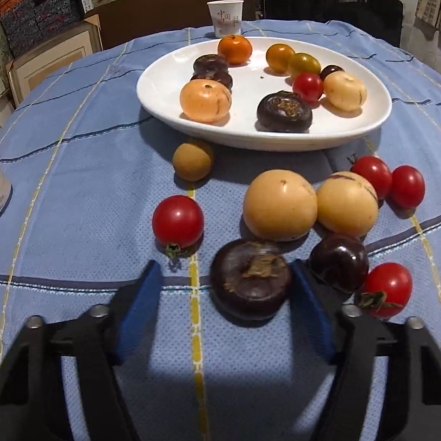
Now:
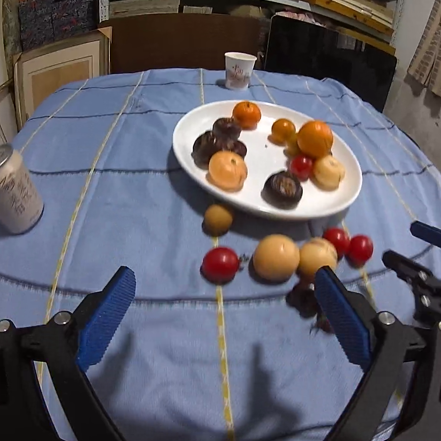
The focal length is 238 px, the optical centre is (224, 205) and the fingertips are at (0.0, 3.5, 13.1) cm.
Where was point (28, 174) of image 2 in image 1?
out of view
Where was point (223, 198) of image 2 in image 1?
[199, 133]
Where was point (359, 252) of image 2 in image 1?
[407, 191]
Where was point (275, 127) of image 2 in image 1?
[270, 54]
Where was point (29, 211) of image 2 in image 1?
out of view
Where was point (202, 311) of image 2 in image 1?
[167, 297]
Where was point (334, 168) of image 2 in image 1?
[352, 85]
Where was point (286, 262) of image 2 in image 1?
[294, 210]
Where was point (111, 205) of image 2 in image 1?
[74, 172]
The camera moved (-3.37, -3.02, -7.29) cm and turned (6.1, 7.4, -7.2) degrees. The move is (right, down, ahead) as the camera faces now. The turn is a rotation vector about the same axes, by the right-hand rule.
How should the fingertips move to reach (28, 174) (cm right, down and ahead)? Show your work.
Match in image 1: out of view, so can't triangulate
Depth by eye ≈ 19.3 cm
Right of the camera ≈ -21.5 cm
Down from the camera ≈ -3.4 cm
Offset = (right, down, depth) − fingertips = (-21.5, -3.4, 19.3) − (0.0, 3.5, 13.1) = (-21.5, -6.9, 6.2) cm
Would the fingertips close on that exact spot? no
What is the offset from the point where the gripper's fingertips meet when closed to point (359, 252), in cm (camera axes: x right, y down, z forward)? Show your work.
Match in image 1: (407, 191)
Lens distortion: too large to triangulate
Depth by eye ≈ 21.3 cm
Right of the camera ≈ 14.0 cm
Down from the camera ≈ 4.9 cm
Offset = (right, down, depth) − fingertips = (14.0, 4.9, 21.3) − (0.0, 3.5, 13.1) = (14.0, 1.4, 8.2) cm
Would the fingertips close on that exact spot? no
